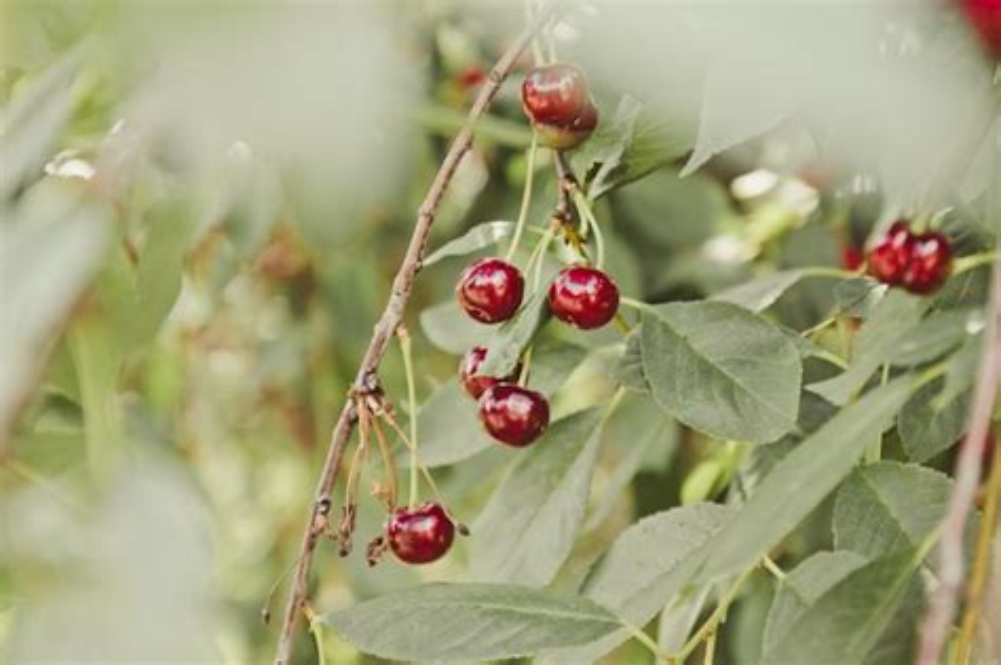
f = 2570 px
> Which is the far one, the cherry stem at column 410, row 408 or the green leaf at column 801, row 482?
Probably the cherry stem.
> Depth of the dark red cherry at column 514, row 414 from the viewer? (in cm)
75.5 centimeters or so.
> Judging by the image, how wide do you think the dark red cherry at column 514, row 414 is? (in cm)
I'd estimate 2.1 centimeters.
